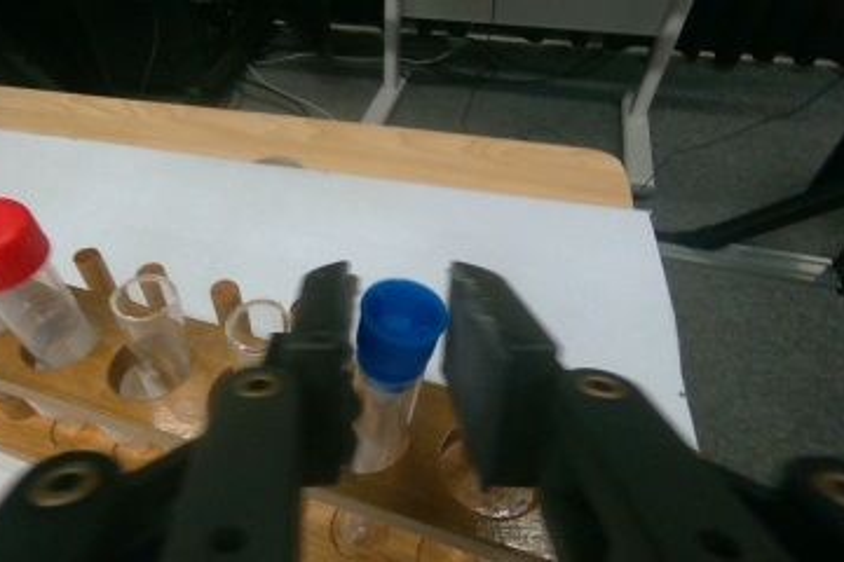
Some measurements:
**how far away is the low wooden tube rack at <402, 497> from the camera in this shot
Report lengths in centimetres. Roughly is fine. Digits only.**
10

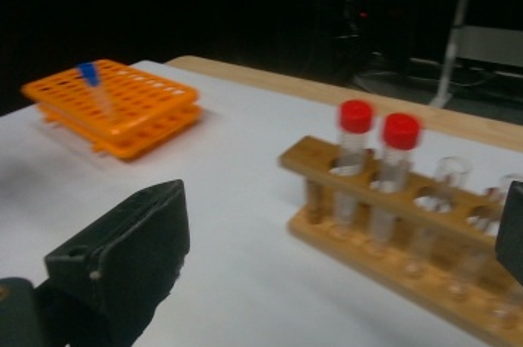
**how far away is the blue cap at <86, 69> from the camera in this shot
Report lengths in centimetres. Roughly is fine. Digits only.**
31

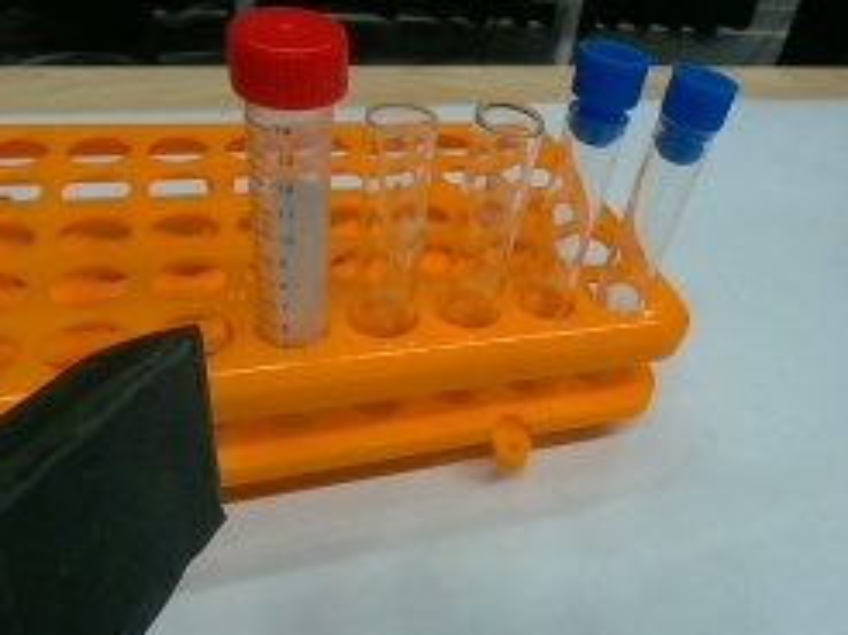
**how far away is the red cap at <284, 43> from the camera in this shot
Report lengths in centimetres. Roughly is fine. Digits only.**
13

